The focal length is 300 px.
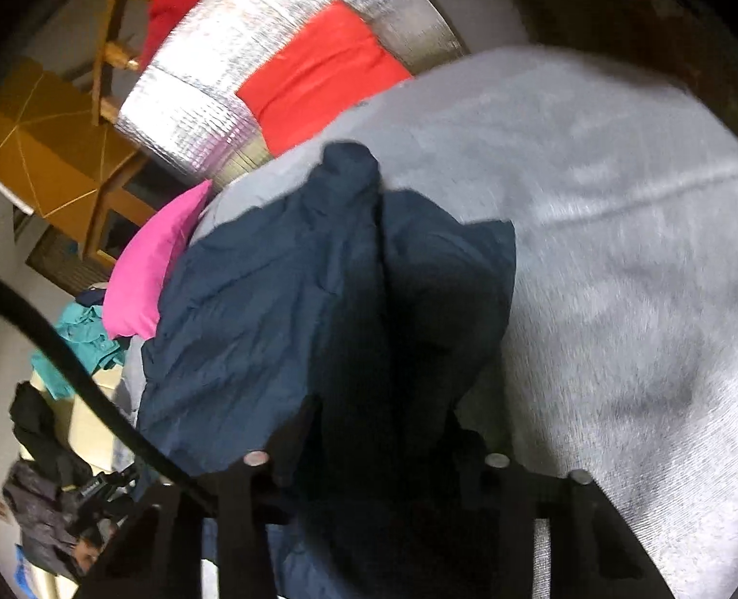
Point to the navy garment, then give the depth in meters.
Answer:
(295, 299), 0.176 meters

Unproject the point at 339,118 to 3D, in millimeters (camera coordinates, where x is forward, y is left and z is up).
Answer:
(550, 63, 392)

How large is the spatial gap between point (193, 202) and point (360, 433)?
0.68m

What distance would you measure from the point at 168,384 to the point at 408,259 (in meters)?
0.22

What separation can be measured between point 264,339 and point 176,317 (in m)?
0.14

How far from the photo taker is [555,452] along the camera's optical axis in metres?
0.10

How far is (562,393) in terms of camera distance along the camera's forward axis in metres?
0.11

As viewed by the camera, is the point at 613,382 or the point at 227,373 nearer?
the point at 613,382

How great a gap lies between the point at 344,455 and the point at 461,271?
0.10m

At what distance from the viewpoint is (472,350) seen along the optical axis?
0.423 ft

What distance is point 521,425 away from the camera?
0.12m

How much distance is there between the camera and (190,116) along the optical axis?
0.71 m

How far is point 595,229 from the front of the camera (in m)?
0.14

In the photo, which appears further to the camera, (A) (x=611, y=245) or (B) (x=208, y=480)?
(A) (x=611, y=245)

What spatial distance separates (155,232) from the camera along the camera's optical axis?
53.8 cm

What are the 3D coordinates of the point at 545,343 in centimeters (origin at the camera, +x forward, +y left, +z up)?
(13.1, -9.0, -2.1)

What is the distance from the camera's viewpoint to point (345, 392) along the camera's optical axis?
11.9cm
